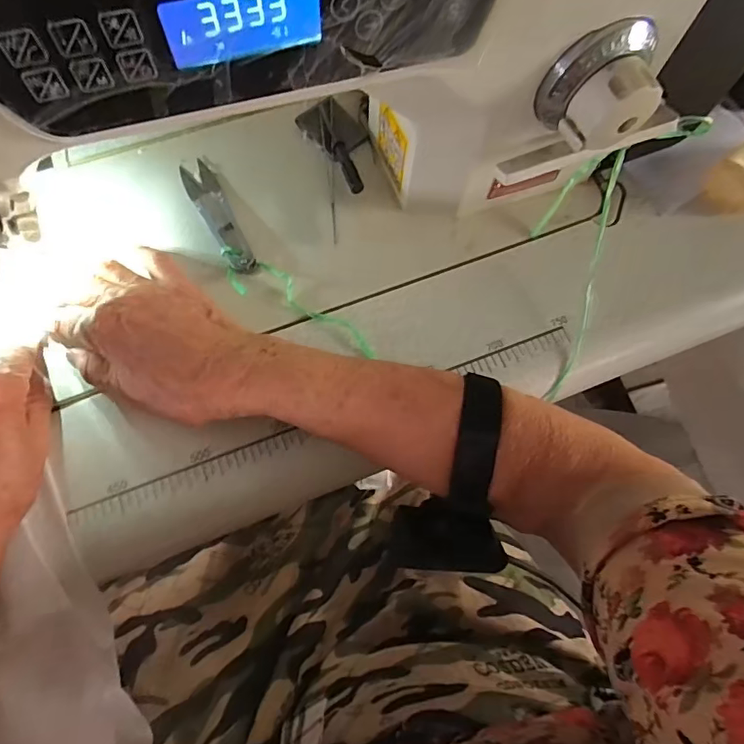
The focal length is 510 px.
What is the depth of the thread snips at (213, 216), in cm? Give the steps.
Edge pixels: (196, 160), (250, 273)
Actual size: about 8.7 cm
Apparent size = sqrt((250 - 196)^2 + (273 - 160)^2) = 125 px
Distance from the camera = focal length * actual size / apparent size = 510 * 8.7 / 125 = 35.5 cm
